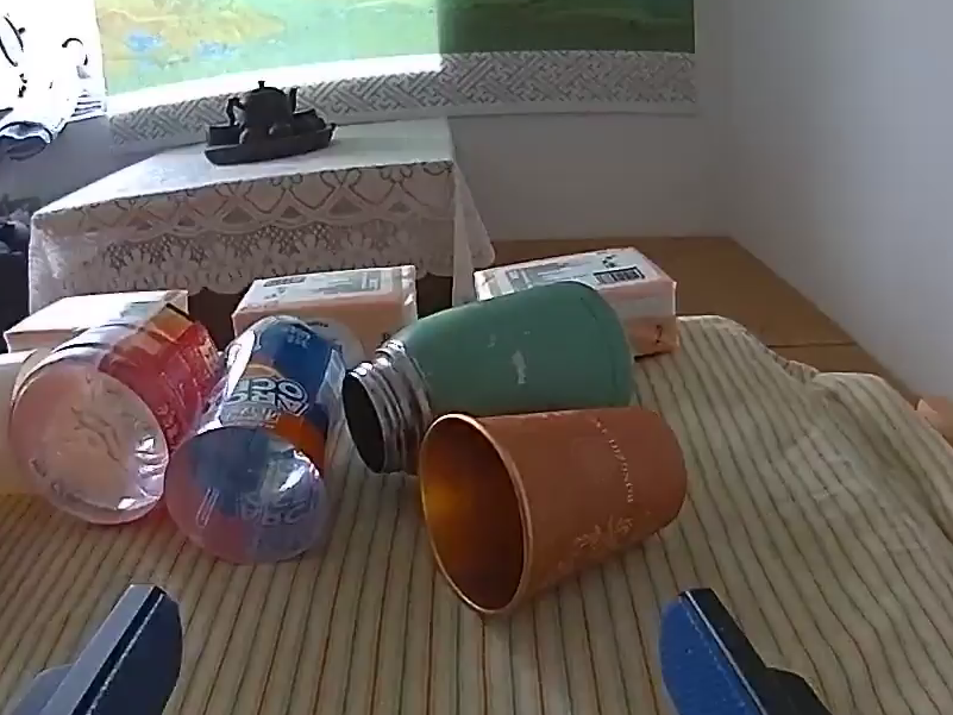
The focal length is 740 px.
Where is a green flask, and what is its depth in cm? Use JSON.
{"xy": [543, 349], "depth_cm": 31.5}
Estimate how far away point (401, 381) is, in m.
0.304
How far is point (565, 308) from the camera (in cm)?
33.0
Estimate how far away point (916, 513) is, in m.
0.288
